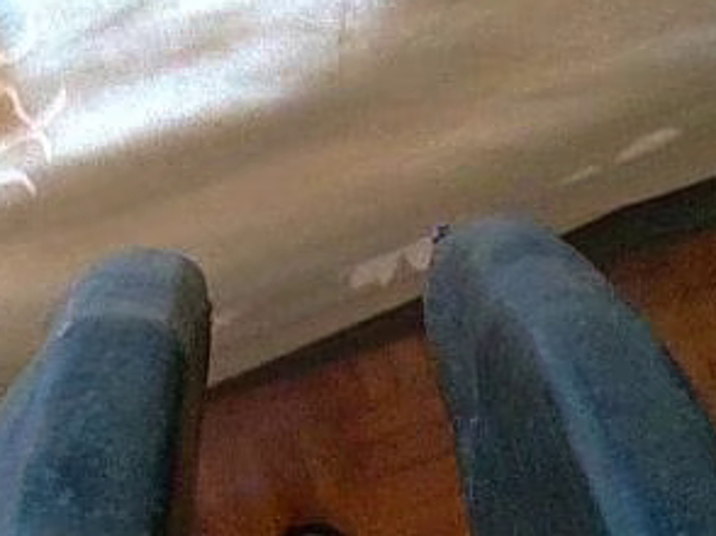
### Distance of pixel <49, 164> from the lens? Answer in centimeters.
23.8cm.

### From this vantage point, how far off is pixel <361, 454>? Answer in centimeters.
67.5cm.

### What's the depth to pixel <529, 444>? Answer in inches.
2.8in.

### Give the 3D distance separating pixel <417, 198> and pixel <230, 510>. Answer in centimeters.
46.0cm.

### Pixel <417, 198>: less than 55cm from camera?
Yes.

